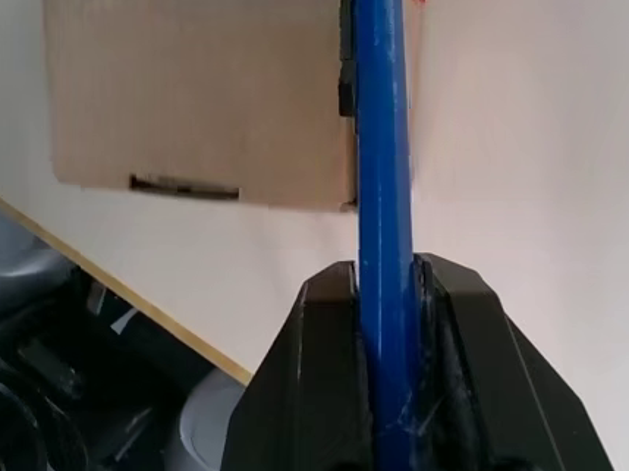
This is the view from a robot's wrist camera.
How far away does point <6, 405> sit from the point where this was shot? Report lengths in cm. Round it. Don't use digits.
Thirty-four centimetres

Straight-line distance, point <220, 9> to point <292, 342>? Report lengths in cm. Round it. Don't use digits.
Nine centimetres

i need the depth for point <292, 342>
Report lengths in cm. Round it. Don't use digits.
Seven centimetres

closer one? point <178, 320> / the blue cutter at <383, 93>
The blue cutter at <383, 93>

Compute the depth of point <2, 410> in camera coordinates. Report lengths in cm. Round it. Don't use digits.
Thirty-four centimetres

please estimate depth for point <142, 151>
Report lengths in cm. Round it. Don't use digits.
Fifteen centimetres

